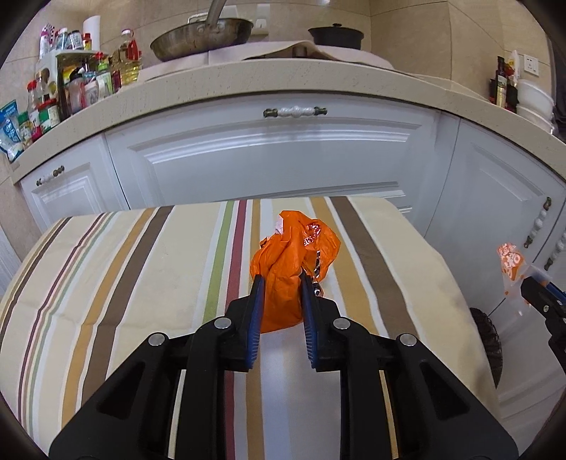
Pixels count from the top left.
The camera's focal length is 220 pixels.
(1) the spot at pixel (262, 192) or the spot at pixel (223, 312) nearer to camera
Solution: spot at pixel (223, 312)
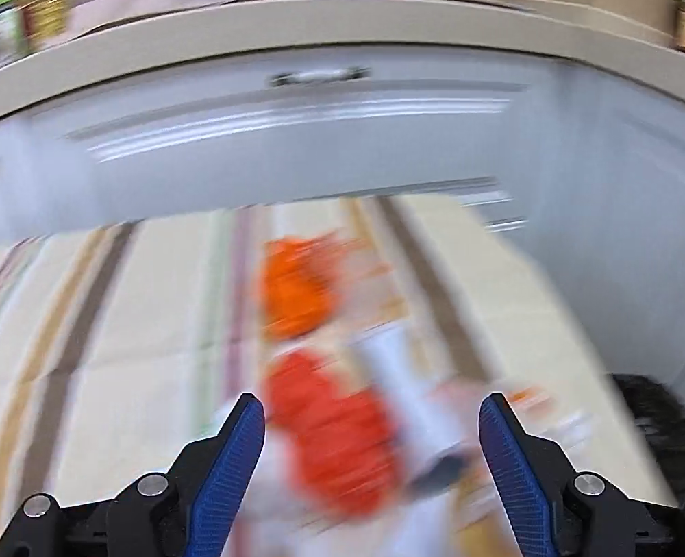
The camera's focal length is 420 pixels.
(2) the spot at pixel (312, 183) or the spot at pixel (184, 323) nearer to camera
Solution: spot at pixel (184, 323)
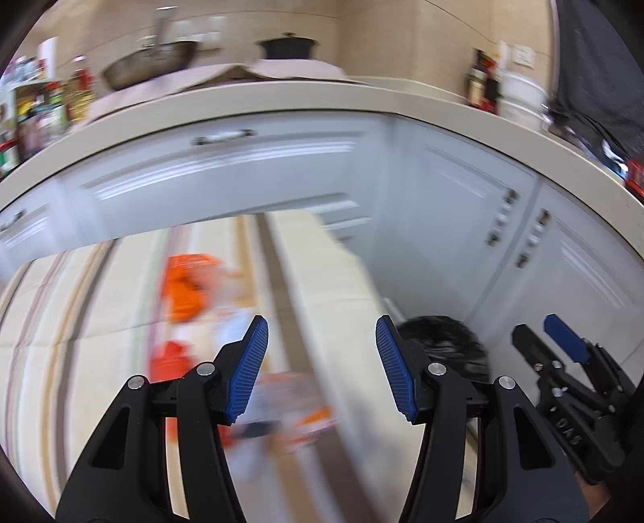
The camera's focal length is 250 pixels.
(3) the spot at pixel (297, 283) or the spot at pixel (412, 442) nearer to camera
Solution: spot at pixel (412, 442)
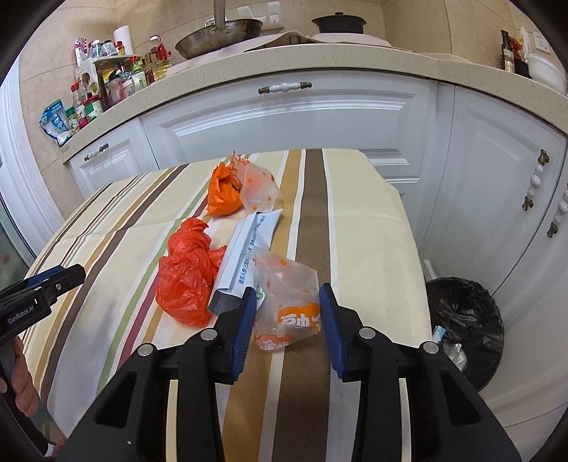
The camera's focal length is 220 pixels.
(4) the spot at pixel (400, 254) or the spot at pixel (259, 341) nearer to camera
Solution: spot at pixel (259, 341)
